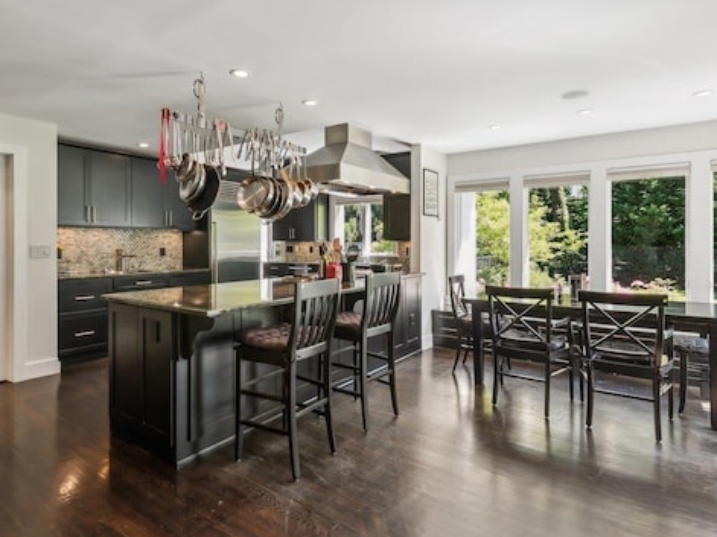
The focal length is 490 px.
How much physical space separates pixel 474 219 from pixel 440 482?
4.09 m

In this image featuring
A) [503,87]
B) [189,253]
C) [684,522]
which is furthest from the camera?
[189,253]

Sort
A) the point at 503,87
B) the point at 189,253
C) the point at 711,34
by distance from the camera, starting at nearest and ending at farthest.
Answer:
the point at 711,34
the point at 503,87
the point at 189,253

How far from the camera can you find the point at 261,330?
2.90 metres

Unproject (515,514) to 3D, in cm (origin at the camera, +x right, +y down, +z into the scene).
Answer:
(69, 110, 227)

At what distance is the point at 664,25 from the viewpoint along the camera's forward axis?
270cm

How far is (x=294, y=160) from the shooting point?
416 cm

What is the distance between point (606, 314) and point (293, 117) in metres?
2.92

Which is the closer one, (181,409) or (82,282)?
(181,409)

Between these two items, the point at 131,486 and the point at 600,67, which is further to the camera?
the point at 600,67

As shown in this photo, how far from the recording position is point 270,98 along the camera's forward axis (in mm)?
3720

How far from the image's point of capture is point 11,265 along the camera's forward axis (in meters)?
4.08

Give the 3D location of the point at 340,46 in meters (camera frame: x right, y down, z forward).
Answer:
(-0.11, -1.29, 2.82)

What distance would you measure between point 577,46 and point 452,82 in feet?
2.73

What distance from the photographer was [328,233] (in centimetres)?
751

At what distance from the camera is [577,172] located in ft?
17.7

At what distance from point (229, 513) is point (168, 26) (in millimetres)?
2438

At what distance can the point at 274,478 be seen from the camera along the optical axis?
2.51 meters

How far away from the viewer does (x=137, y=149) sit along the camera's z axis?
217 inches

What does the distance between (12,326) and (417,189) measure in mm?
4262

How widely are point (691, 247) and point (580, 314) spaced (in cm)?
201

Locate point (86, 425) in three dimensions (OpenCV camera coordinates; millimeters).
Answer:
(-1824, 1048, 3124)

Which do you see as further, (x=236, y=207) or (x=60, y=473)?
(x=236, y=207)
